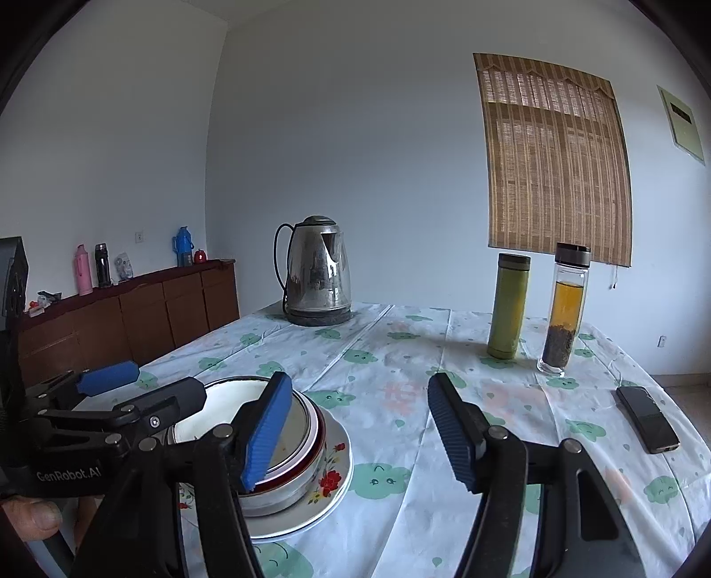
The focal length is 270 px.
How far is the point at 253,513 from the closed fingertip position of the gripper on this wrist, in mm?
127

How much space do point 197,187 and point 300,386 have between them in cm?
274.1

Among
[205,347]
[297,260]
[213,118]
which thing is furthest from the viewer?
[213,118]

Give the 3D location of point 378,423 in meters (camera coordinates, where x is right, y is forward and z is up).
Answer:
(0.024, 0.297, -0.136)

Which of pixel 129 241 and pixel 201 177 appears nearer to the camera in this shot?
pixel 129 241

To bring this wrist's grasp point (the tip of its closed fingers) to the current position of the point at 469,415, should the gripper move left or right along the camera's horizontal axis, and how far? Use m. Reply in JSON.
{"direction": "right", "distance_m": 0.039}

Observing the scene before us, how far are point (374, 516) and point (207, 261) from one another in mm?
2497

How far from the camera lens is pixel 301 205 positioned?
196.6cm

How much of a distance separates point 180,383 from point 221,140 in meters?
2.90

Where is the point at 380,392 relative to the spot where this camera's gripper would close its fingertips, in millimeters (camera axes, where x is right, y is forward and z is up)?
(30, 231, -81)

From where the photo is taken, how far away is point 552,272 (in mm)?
1469

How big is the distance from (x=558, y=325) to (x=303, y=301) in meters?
0.53

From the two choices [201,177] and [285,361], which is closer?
[285,361]

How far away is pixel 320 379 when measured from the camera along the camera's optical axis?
39.0 centimetres

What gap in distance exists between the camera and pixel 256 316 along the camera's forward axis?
2.215 ft

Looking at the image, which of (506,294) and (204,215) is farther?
(204,215)

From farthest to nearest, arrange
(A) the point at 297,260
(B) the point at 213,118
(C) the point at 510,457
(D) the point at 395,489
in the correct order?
(B) the point at 213,118 > (A) the point at 297,260 > (D) the point at 395,489 > (C) the point at 510,457

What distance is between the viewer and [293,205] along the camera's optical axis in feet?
6.54

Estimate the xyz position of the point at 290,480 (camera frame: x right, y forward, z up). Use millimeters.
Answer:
(-40, 134, -103)

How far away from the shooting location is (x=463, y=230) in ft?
5.29

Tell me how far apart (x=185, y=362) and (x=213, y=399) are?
29.6 cm

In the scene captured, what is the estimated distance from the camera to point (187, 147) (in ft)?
6.46

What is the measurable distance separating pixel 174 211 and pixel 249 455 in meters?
2.75

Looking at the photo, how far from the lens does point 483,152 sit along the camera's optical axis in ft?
4.68

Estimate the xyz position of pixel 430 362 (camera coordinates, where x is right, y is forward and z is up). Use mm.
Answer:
(122, 440, -94)

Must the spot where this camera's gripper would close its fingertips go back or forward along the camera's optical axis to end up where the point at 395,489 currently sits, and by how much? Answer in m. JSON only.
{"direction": "forward", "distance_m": 0.073}

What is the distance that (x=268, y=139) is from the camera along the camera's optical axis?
1920mm
